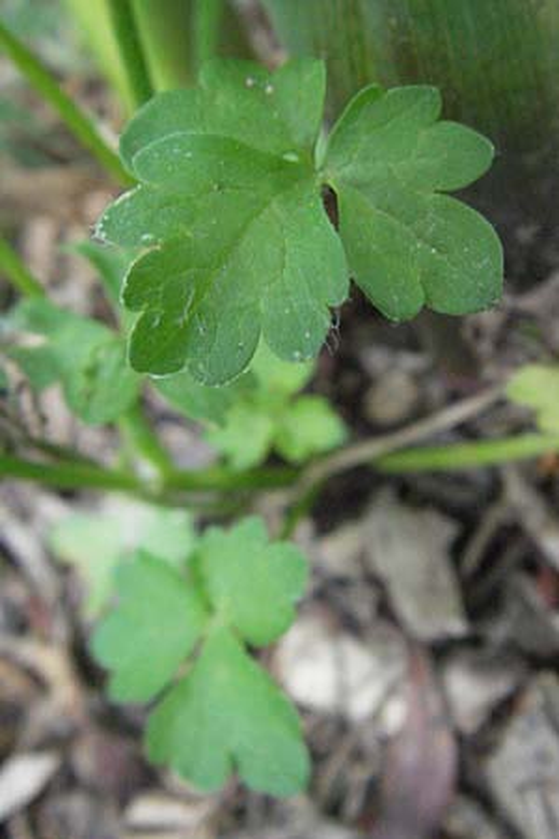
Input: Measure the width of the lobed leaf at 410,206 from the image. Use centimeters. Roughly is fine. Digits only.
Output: 2
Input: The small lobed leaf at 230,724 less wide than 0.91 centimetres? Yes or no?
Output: No.
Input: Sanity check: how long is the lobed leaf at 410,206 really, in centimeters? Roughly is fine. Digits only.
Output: 3
